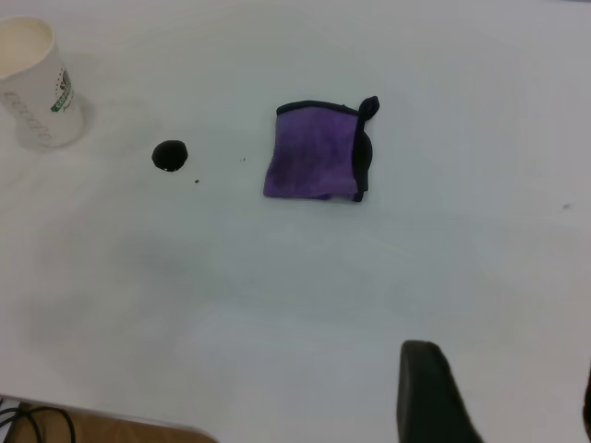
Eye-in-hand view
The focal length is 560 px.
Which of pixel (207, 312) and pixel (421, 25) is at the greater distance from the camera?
pixel (421, 25)
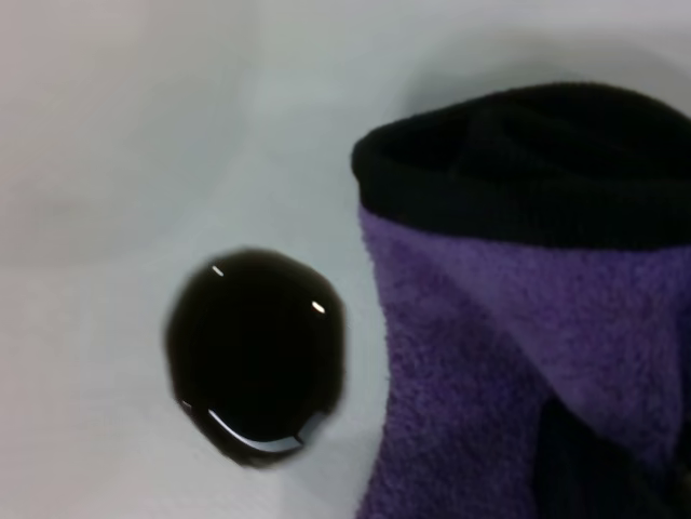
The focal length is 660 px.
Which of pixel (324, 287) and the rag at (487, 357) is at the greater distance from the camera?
pixel (324, 287)
